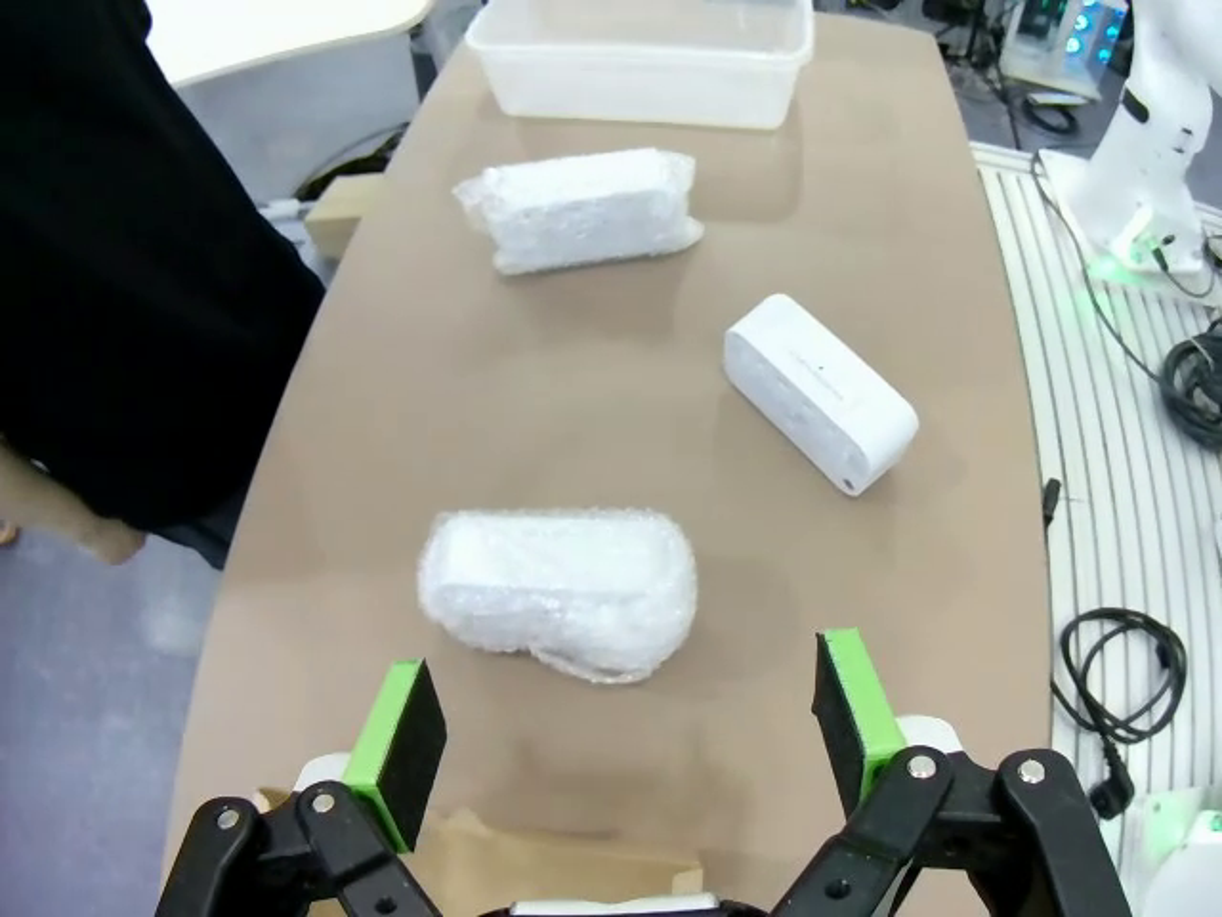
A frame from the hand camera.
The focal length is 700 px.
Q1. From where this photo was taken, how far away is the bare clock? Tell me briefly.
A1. Looks like 416 millimeters.

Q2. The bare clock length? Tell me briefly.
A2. Somewhere around 135 millimeters.

